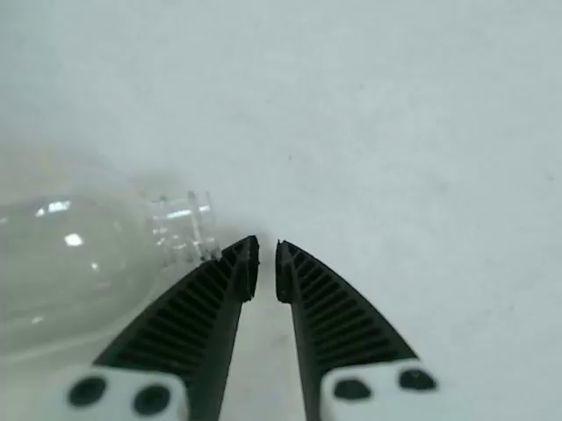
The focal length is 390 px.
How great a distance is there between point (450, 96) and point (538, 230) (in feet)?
0.264

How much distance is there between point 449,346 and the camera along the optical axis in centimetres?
19.4

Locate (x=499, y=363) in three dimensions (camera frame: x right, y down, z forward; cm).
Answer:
(10.7, 7.8, 20.1)

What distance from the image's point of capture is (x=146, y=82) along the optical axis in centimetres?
15.6

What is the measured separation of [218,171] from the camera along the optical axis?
16.4 centimetres

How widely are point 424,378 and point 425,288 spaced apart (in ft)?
0.379

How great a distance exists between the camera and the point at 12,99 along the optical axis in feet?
0.483

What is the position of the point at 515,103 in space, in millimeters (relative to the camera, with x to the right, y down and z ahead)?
(109, -52, 192)

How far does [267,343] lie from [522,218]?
13.7 centimetres

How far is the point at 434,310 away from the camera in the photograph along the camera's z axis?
0.190 metres

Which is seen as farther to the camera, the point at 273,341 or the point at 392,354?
the point at 273,341

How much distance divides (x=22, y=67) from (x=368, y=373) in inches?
6.23

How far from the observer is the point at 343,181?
6.93 inches

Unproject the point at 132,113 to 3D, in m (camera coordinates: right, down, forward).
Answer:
(-0.062, -0.038, 0.156)

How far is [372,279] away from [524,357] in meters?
0.096

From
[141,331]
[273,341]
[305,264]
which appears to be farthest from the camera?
[273,341]

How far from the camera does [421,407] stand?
7.2 cm

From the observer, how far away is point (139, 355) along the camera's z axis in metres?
0.079

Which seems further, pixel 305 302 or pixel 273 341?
pixel 273 341

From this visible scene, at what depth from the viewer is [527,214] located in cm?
19.5

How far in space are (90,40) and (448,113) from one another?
0.155m

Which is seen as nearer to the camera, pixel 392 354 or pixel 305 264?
pixel 392 354

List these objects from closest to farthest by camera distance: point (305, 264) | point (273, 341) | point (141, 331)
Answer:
point (141, 331)
point (305, 264)
point (273, 341)
